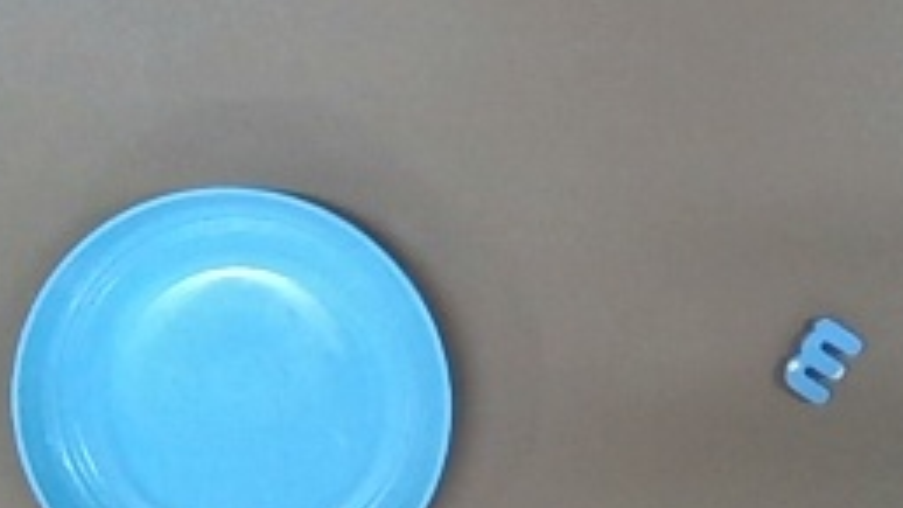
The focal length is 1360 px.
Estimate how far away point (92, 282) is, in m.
0.62
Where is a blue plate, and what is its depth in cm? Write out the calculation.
Pixel: (232, 387)
Edges: (12, 402), (449, 402)
Apparent size = 449 - 12 = 437 px
Real size ≈ 19.8 cm
Depth = focal length * real size / apparent size = 1360 * 19.8 / 437 = 61.6 cm
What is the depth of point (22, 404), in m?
0.61
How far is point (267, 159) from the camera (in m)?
0.62
